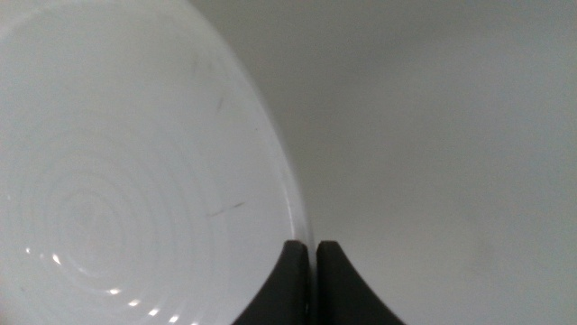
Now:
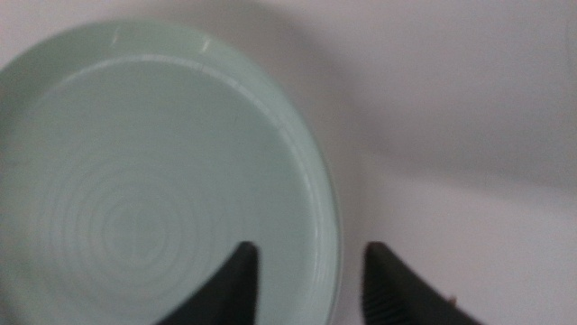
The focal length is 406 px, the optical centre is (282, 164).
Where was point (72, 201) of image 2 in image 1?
out of view
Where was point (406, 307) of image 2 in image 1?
on the gripper
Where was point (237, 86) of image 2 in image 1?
out of view
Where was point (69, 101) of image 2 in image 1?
out of view
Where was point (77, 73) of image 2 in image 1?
out of view
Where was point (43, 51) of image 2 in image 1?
out of view
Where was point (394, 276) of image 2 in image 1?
on the gripper
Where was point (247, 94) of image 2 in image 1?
out of view
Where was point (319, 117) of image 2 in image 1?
out of view
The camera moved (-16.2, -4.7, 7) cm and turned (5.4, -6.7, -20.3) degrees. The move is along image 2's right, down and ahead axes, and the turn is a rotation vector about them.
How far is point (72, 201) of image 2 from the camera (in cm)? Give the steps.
In image 1: out of view, so can't triangulate
Depth by eye ≈ 18.9 cm
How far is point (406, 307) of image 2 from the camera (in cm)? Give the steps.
In image 1: it moves with the camera, so can't triangulate
Depth by eye ≈ 8.1 cm
